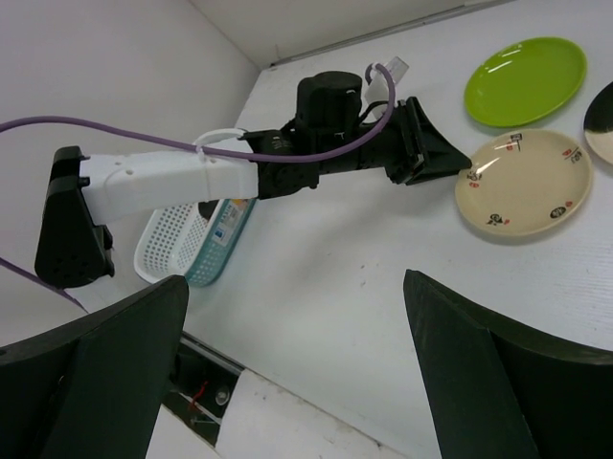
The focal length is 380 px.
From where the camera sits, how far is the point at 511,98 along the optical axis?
522 millimetres

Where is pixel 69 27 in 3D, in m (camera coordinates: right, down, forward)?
(-0.474, -0.407, 0.742)

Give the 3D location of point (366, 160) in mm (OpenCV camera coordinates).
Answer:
(72, -89, 468)

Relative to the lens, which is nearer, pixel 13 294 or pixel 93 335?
pixel 93 335

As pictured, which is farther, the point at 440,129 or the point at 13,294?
the point at 13,294

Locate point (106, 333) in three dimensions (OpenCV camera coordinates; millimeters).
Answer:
(-49, 24, 90)

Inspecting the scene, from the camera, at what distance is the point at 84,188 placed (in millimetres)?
351

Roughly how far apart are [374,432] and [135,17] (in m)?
0.935

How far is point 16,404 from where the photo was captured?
0.063m

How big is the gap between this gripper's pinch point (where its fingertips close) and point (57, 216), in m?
0.303

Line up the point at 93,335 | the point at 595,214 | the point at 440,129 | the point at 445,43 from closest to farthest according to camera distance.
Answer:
the point at 93,335 → the point at 595,214 → the point at 440,129 → the point at 445,43

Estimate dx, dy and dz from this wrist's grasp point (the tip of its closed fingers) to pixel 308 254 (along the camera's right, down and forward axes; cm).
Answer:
(0.6, 1.9, 48.7)

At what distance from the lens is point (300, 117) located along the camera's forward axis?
438mm

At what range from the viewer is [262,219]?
0.750 meters

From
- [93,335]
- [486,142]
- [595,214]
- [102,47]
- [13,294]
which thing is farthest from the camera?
[102,47]

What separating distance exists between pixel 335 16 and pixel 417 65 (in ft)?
0.820

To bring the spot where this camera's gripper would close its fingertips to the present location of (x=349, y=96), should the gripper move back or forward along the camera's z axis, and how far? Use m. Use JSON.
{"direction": "forward", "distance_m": 0.258}

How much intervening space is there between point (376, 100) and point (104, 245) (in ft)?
1.256

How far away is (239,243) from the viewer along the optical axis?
2.504 feet

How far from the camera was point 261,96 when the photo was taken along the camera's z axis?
3.177 feet

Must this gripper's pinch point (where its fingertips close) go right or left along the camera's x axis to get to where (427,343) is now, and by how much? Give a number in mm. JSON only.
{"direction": "right", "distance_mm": 43}

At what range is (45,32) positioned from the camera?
28.15 inches

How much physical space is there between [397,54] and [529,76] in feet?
0.884

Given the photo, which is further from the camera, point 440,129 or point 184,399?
point 184,399

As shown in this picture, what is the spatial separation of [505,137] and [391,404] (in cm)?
37.2

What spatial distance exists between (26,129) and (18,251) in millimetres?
229

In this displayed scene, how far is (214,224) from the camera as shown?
0.699 m
